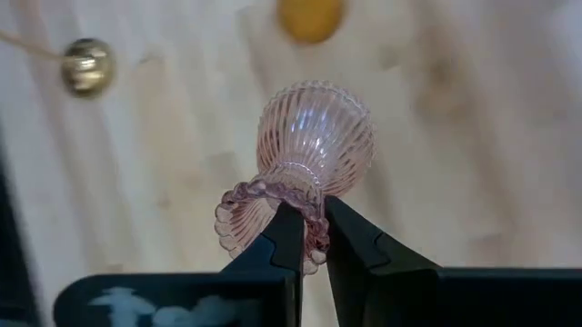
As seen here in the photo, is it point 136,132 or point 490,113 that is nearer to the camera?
point 490,113

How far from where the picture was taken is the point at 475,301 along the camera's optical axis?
1.40 inches

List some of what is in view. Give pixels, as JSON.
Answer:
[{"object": "pink glass holder", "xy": [300, 163]}]

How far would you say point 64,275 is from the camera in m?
0.332

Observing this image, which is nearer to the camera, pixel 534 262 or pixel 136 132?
pixel 534 262

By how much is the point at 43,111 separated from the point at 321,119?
36.2 cm

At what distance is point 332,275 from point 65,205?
1.183ft

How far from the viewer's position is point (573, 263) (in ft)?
0.811

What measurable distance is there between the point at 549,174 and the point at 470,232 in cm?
8.2

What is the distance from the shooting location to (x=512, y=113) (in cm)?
25.8

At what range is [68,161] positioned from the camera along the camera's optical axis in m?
0.333

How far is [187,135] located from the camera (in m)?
0.310

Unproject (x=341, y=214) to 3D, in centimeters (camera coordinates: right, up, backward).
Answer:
(1.6, -1.6, -8.9)

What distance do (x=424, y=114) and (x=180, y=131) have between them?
0.242 meters

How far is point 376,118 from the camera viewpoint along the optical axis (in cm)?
27.8

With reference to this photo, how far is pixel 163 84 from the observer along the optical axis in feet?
1.035

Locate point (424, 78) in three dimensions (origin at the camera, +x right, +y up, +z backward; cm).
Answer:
(12.4, 7.6, -27.2)

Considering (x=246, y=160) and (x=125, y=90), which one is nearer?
(x=246, y=160)
